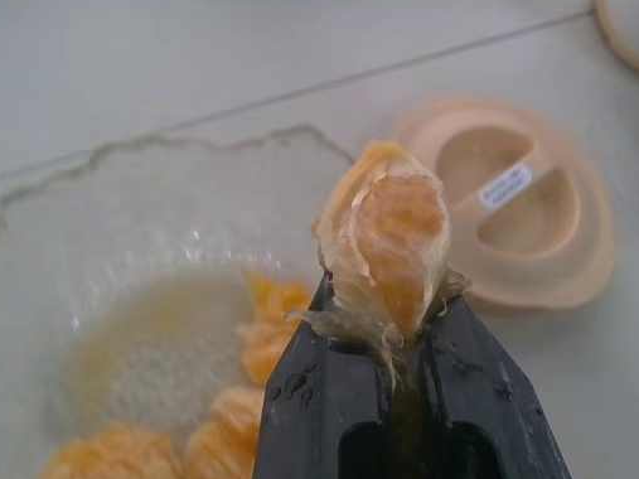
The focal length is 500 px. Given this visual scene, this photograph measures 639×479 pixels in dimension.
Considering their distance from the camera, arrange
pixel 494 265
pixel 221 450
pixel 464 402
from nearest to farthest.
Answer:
1. pixel 464 402
2. pixel 221 450
3. pixel 494 265

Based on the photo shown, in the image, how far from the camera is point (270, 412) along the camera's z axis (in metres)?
0.064

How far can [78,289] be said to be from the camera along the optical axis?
229 mm

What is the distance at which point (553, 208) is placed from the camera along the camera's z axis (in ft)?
0.917

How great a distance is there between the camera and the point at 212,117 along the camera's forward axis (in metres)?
0.294

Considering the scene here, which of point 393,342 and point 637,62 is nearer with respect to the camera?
point 393,342

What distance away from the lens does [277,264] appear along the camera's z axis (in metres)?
0.255

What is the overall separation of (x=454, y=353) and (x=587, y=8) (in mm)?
446

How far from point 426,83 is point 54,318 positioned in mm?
266

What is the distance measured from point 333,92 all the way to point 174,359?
0.194 m

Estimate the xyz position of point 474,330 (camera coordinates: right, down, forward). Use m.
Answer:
(0.022, 0.013, 0.072)

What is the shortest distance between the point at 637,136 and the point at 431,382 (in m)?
0.361

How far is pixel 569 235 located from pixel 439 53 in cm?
16.8

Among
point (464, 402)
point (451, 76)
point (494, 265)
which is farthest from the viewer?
point (451, 76)

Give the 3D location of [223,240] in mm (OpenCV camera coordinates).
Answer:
(-49, 0, 256)

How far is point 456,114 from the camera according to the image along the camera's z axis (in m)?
0.299

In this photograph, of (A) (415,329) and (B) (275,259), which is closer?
(A) (415,329)

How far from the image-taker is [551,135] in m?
0.300

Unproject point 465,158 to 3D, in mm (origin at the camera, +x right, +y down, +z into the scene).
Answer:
(85, -48, 289)

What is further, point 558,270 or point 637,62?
point 637,62

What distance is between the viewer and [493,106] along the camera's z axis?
0.999 ft

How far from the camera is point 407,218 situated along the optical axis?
0.247 feet

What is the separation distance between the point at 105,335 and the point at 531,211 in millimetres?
229
